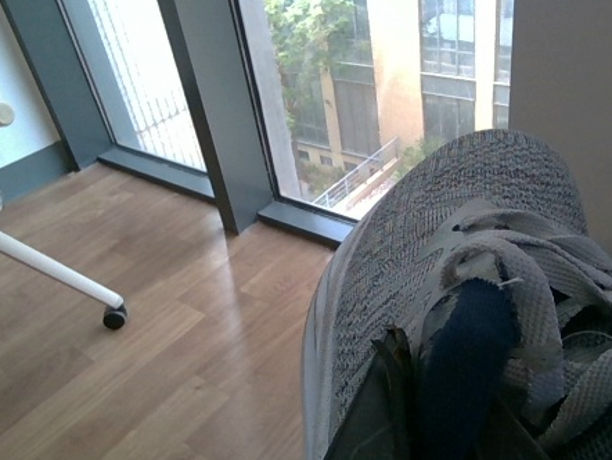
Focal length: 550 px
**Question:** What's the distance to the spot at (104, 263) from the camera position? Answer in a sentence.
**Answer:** The spot at (104, 263) sits about 155.9 cm away.

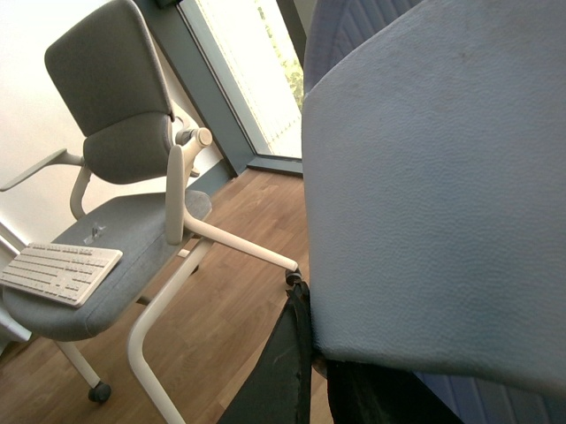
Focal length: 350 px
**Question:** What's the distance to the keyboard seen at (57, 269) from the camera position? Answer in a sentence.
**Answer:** The keyboard seen at (57, 269) sits about 71.5 cm away.

